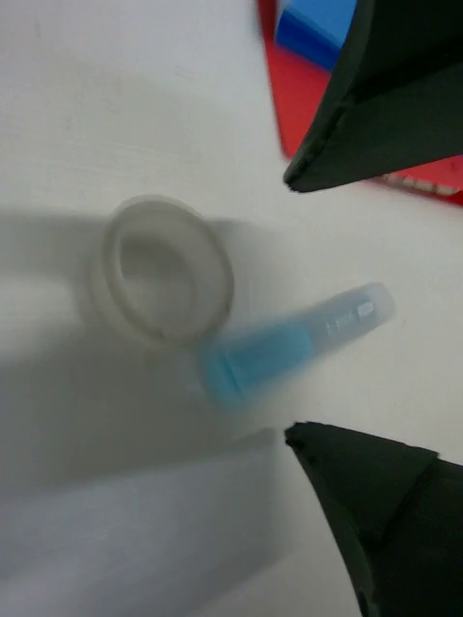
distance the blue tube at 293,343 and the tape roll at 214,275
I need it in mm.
They're about 48 mm apart.

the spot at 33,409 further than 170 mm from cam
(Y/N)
N

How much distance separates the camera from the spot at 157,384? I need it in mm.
The camera is 133 mm from the spot at 157,384.

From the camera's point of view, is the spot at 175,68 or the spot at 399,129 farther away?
The spot at 175,68 lies farther out.

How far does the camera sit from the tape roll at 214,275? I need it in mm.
Approximately 157 mm.

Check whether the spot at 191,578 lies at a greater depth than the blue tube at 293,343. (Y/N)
N

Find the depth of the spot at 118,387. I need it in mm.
Maybe 126 mm.

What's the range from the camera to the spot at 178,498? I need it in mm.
The spot at 178,498 sits about 128 mm away.

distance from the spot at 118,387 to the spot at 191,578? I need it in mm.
About 67 mm.

